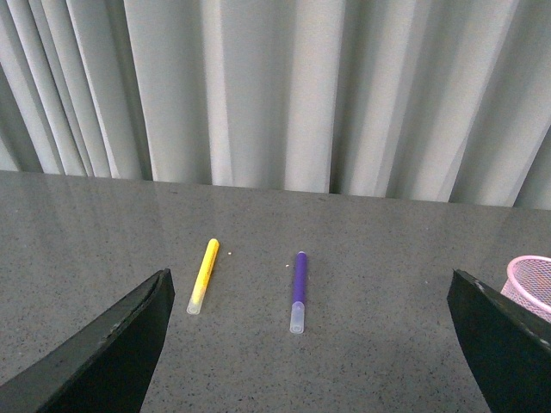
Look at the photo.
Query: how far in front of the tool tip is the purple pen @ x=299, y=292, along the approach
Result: 24.6 cm.
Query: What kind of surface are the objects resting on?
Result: They are resting on a flat, dark grey surface with a speckled texture.
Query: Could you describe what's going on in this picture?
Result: Two marker-like sticks, one yellow and one purple, lie apart on a speckled dark grey surface, with a pink mesh container partly in view at the right edge. Pale curtain-like folds hang across the background. Two dark gripper fingers reach in from the lower corners.
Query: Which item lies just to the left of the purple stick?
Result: The yellow stick
